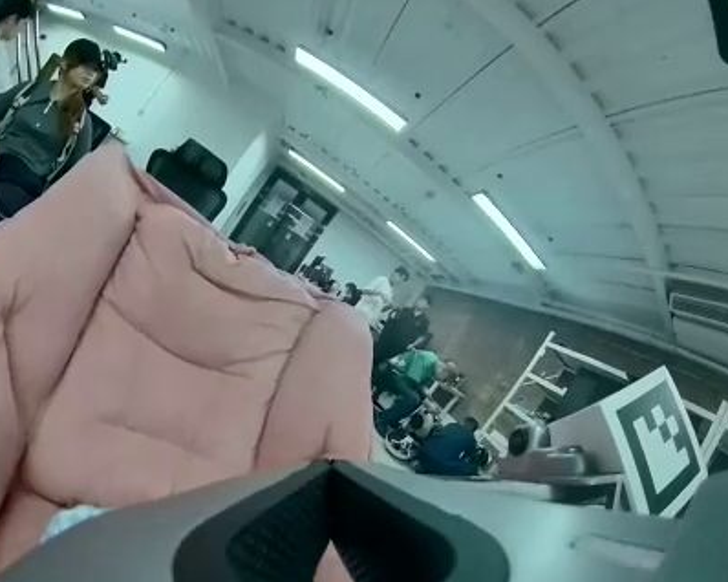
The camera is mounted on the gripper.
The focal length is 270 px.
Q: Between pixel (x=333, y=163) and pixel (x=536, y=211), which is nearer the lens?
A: pixel (x=536, y=211)
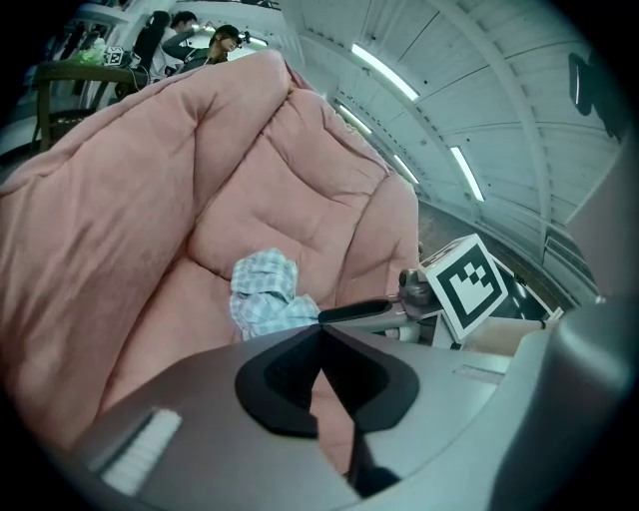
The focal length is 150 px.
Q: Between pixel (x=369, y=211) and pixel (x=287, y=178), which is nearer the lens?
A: pixel (x=287, y=178)
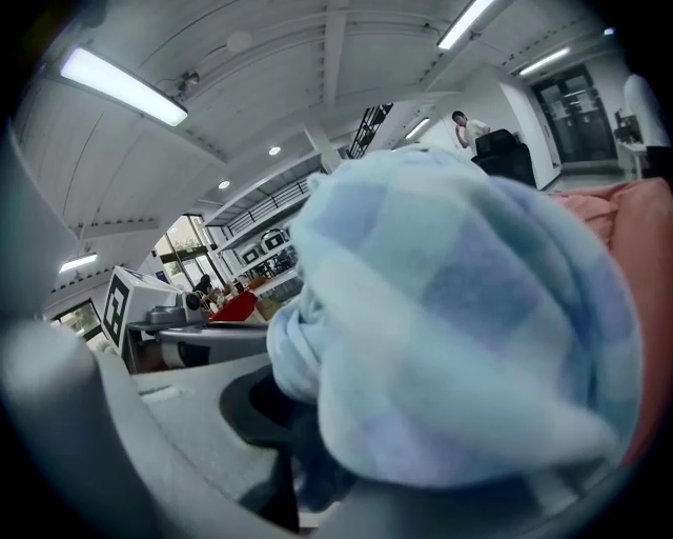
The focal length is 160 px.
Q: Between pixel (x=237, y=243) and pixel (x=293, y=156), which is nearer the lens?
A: pixel (x=237, y=243)
